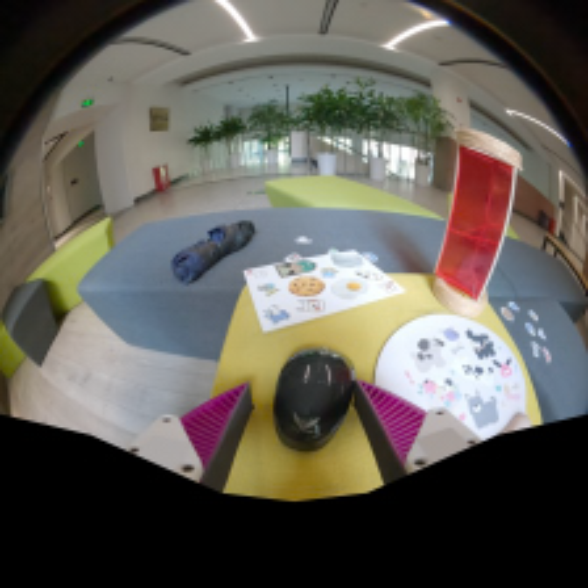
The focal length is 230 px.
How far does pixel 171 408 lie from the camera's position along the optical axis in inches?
22.59

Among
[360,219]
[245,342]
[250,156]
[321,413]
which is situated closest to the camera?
[321,413]

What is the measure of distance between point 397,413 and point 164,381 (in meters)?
0.78

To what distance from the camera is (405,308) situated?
285 mm

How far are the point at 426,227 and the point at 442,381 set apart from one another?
2.017ft

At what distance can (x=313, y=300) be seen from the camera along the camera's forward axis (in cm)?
30.3

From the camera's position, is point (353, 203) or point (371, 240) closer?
point (371, 240)

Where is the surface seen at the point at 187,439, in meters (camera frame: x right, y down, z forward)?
(-0.047, 0.064, 0.077)

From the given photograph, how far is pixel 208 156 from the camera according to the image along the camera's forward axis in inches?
195.87

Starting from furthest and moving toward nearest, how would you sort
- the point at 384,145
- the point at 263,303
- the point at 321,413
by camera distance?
the point at 384,145 > the point at 263,303 > the point at 321,413

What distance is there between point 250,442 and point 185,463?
12.0 cm

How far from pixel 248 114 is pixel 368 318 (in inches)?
262.20

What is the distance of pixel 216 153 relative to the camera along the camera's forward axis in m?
4.96

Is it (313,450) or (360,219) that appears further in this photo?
(360,219)

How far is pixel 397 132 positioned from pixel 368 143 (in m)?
0.72

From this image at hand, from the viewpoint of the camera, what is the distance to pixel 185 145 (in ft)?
14.91

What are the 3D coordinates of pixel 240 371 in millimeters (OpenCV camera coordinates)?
(-56, 81, 225)

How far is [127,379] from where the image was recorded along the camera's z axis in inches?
25.00

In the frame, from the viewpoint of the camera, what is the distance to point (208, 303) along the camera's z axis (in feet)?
1.50

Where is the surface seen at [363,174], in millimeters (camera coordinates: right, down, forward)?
(1380, -2375, 4010)

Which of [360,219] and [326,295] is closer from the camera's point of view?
[326,295]

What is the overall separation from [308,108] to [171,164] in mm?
3505

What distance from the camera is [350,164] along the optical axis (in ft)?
13.54
